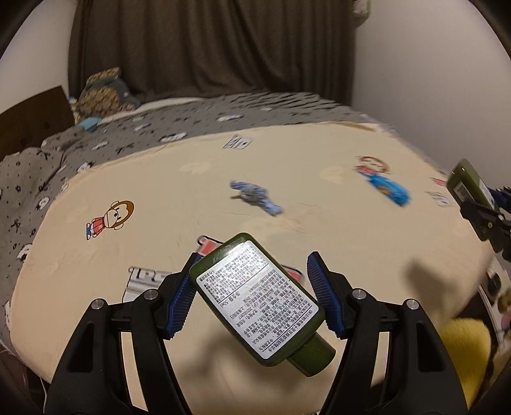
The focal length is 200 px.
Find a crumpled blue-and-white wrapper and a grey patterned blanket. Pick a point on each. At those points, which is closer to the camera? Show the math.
Crumpled blue-and-white wrapper: at (257, 196), depth ≈ 30.9 cm
Grey patterned blanket: at (96, 144), depth ≈ 65.0 cm
Comparison: 30.9 < 65.0
Closer: crumpled blue-and-white wrapper
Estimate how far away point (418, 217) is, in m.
0.280
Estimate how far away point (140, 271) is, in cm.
22.2
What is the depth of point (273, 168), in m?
0.407
